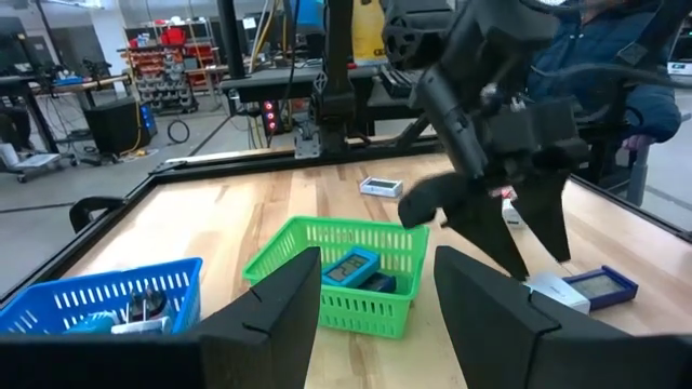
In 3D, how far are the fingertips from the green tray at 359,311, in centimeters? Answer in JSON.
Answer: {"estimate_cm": 18.4}
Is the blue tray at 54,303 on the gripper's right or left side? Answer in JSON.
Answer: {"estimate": "left"}
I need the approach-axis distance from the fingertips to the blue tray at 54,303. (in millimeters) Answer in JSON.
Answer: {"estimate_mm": 163}
